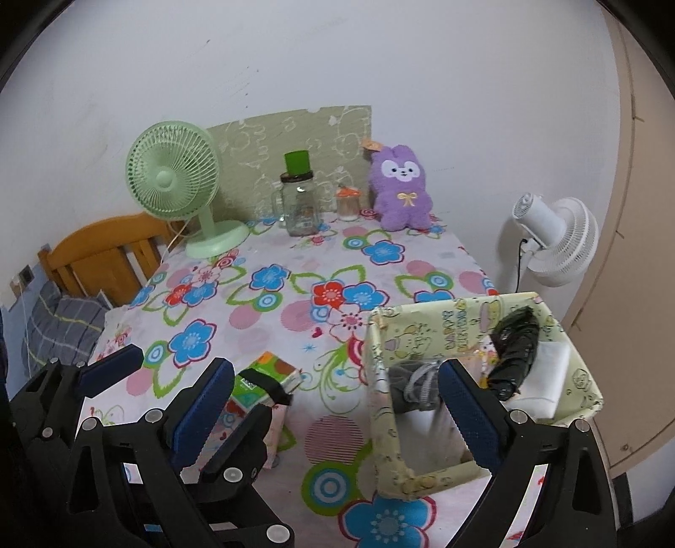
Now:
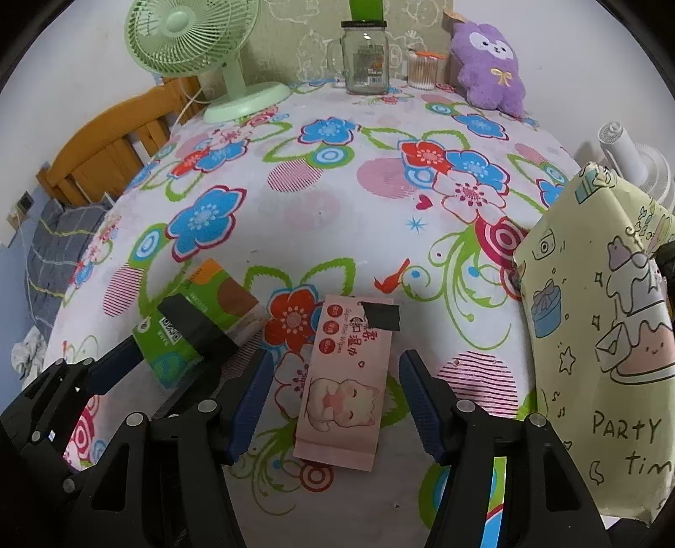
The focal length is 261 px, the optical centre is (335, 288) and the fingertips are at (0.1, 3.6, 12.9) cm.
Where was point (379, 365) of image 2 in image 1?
[278, 421]
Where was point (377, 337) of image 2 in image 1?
[278, 408]
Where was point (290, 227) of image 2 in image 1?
[240, 351]
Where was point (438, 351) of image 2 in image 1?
[312, 415]
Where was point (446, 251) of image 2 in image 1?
[324, 362]
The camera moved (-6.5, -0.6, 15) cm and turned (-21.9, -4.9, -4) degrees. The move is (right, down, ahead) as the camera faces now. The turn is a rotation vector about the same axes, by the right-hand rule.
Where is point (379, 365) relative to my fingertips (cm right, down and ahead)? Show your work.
Same point in image 1: (278, 421)
Lens distortion: too large to triangulate
Estimated depth ≈ 12.4 cm
Right of the camera ≈ 2.2 cm
Down from the camera ≈ 3.8 cm
Offset = (right, down, depth) − fingertips = (2.2, 3.8, 12.4) − (0.1, 3.6, 12.9) = (2.1, 0.2, -0.5) cm
Between the fingers? maybe
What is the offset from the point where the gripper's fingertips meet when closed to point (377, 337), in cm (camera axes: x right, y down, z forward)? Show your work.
Same point in image 1: (278, 408)
Lens distortion: too large to triangulate
Estimated depth ≈ 13.2 cm
Right of the camera = (x − centre x) × depth ÷ focal length = (377 − 335) × 13.2 ÷ 261 = 2.1 cm
Down from the camera = (y − centre y) × depth ÷ focal length = (337 − 288) × 13.2 ÷ 261 = 2.5 cm
Offset = (right, down, depth) − fingertips = (2.1, 2.5, 13.2) − (0.1, 3.6, 12.9) = (2.0, -1.1, 0.3) cm
Between the fingers? maybe
